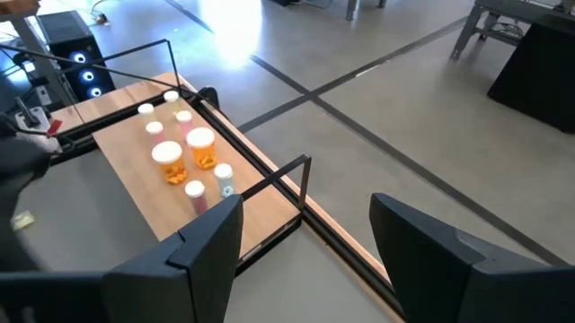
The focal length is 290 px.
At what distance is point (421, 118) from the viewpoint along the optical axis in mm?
2032

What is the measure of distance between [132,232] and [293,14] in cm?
328.1

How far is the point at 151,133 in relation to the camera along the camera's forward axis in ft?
1.86

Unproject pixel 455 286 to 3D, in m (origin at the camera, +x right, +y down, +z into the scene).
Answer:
(0.039, 0.028, 0.065)

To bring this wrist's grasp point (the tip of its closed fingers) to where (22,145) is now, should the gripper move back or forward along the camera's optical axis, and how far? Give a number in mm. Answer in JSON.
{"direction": "forward", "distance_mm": 80}

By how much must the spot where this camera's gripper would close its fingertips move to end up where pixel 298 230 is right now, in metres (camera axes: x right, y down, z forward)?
(0.017, 0.101, 0.395)

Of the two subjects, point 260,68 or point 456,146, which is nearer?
point 456,146

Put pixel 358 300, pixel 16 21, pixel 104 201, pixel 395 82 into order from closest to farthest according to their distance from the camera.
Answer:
pixel 358 300
pixel 104 201
pixel 16 21
pixel 395 82

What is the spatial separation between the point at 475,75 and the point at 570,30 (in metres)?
0.73

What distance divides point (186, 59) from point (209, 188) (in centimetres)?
233.7

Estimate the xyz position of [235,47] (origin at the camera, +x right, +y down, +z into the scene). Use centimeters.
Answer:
(-43.7, -105.9, 270.1)

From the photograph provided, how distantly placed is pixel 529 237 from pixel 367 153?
88.9 centimetres

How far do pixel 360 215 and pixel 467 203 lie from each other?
60.1 centimetres

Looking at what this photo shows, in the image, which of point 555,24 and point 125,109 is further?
point 555,24

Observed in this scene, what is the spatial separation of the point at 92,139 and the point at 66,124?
0.09m

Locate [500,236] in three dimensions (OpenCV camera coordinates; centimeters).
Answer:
(106.8, 37.0, 141.3)

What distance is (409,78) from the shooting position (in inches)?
94.28

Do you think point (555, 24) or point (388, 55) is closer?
point (555, 24)

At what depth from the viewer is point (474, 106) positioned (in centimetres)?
214.4

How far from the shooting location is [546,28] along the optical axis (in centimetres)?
175.8

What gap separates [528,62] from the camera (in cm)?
190.5

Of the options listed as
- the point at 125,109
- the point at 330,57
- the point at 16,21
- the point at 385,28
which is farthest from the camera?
the point at 385,28

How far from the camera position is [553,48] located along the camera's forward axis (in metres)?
1.78

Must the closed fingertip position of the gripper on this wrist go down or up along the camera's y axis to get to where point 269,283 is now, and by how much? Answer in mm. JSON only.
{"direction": "down", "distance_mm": 167}

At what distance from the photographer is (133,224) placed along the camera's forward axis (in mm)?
499

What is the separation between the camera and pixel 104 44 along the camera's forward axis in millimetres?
2672

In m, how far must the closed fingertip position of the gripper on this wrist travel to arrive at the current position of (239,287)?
0.38
